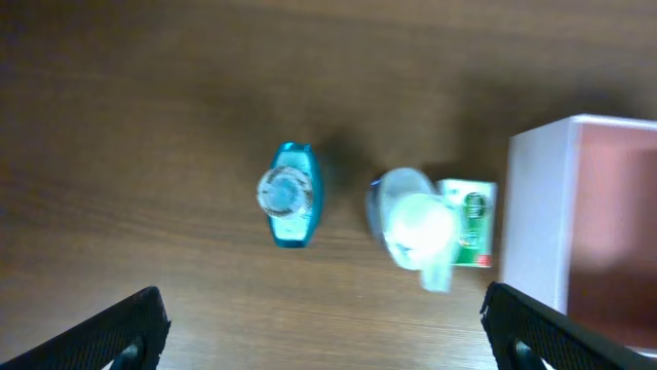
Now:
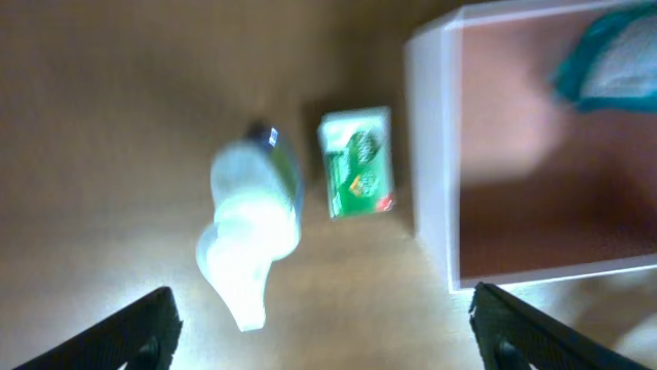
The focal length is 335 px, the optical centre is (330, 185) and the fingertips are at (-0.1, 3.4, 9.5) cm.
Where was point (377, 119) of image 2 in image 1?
[487, 189]
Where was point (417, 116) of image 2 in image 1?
[518, 196]
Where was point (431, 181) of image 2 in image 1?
[531, 253]
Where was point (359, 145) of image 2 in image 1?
[472, 203]
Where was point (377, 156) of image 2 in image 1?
[483, 219]
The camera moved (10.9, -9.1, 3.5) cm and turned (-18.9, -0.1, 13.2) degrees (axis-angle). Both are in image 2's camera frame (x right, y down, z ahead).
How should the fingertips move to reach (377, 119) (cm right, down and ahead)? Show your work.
In image 1: (487, 189)
Lens distortion: small
Corrected for the turn = (487, 189) rotated by (18.9, 0.1, -13.2) degrees = (482, 36)
Disparity in x = 482 - 377 = 105 px
Pixels from centre = 482 - 330 = 152 px
Depth = (focal length * move right - pixels from centre * move ahead) / disparity = (335 * 10.9 - 152 * 3.5) / 105 = (3651.5 - 532) / 105 = 3119.5 / 105 = 29.7 cm
Right of the camera = (x - centre x) * depth / focal length = (377 - 330) * 29.7 / 335 = 4.2 cm
Down from the camera = (y - centre y) * depth / focal length = (119 - 185) * 29.7 / 335 = -5.9 cm
Offset = (right, down, depth) - fingertips = (4.2, -5.9, 29.7) - (-0.1, 3.4, 9.5) = (4.3, -9.3, 20.2) cm
Would the fingertips close on that exact spot? no
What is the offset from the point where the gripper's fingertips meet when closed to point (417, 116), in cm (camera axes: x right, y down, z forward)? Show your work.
In image 1: (518, 196)
Lens distortion: small
Corrected for the turn = (518, 196) rotated by (18.9, 0.1, -13.2) degrees = (516, 36)
Disparity in x = 516 - 417 = 99 px
Pixels from centre = 516 - 330 = 186 px
Depth = (focal length * move right - pixels from centre * move ahead) / disparity = (335 * 10.9 - 186 * 3.5) / 99 = (3651.5 - 651) / 99 = 3000.5 / 99 = 30.3 cm
Right of the camera = (x - centre x) * depth / focal length = (417 - 330) * 30.3 / 335 = 7.9 cm
Down from the camera = (y - centre y) * depth / focal length = (116 - 185) * 30.3 / 335 = -6.2 cm
Offset = (right, down, depth) - fingertips = (7.9, -6.2, 30.3) - (-0.1, 3.4, 9.5) = (8.0, -9.6, 20.8) cm
Would the fingertips close on that exact spot? no
